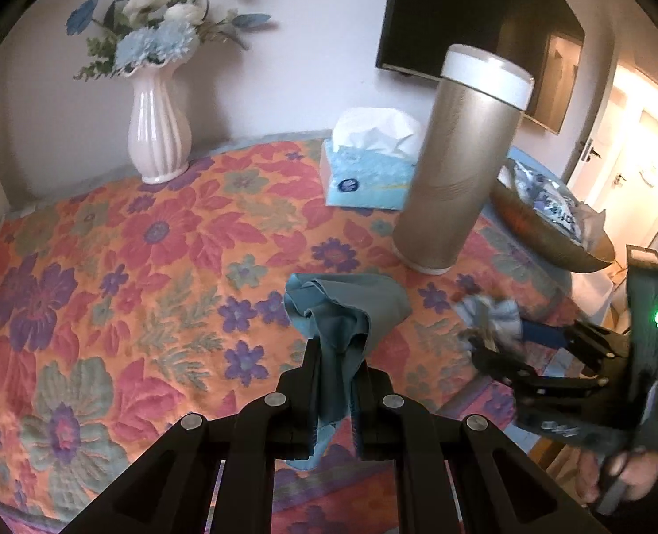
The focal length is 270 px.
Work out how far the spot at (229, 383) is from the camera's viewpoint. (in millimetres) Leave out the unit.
155
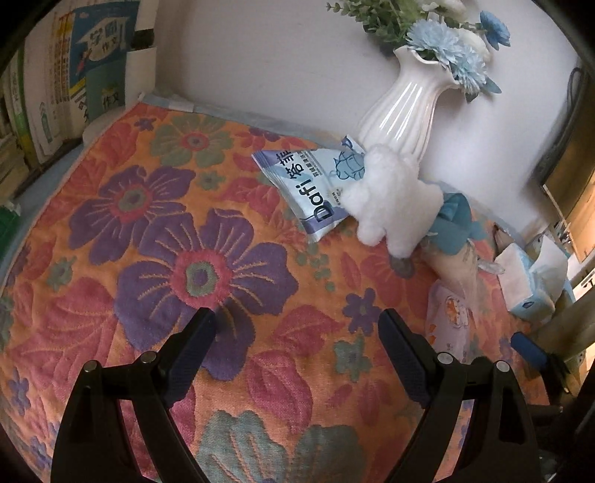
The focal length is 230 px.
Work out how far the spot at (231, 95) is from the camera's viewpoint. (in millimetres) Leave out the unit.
290
